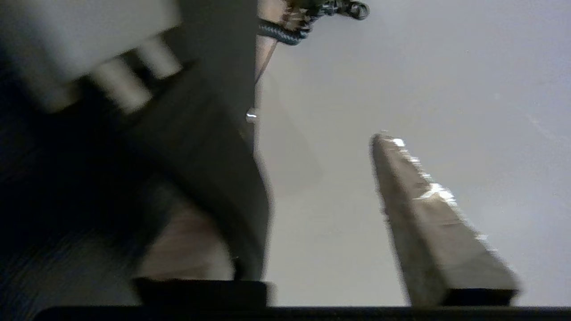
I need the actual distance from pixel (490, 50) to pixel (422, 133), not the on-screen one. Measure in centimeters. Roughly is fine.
Around 9 centimeters, point to point.
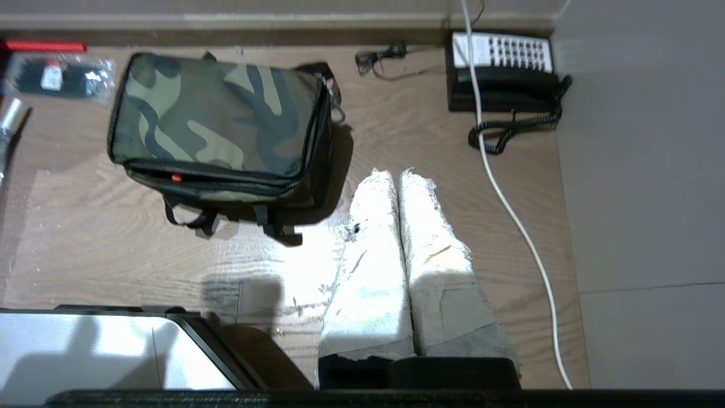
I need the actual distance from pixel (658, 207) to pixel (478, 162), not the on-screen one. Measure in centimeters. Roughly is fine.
Around 31 centimeters, point to point.
